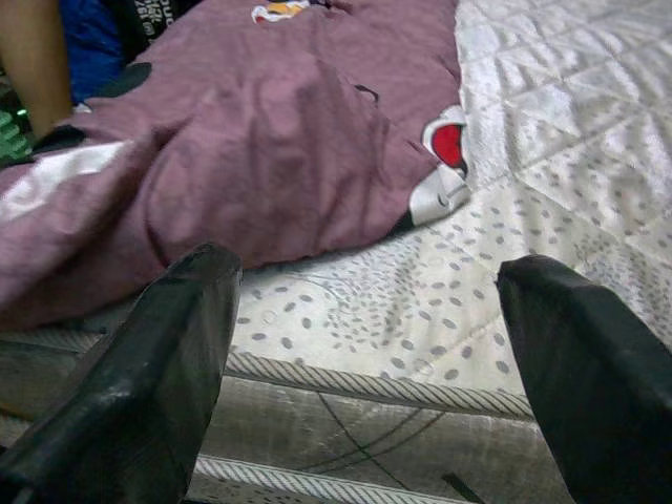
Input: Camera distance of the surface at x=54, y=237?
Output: Around 0.202 m
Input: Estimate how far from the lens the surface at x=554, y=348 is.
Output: Around 0.077 m
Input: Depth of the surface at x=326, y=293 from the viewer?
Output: Around 0.278 m
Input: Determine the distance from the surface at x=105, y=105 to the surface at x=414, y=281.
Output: Around 0.367 m
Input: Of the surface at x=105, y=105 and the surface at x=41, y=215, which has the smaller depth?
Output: The surface at x=41, y=215
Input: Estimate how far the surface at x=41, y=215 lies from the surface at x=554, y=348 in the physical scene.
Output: Around 0.233 m
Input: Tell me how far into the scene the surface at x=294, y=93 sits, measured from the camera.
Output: Around 0.262 m
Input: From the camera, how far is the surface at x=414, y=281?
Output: Around 0.284 m
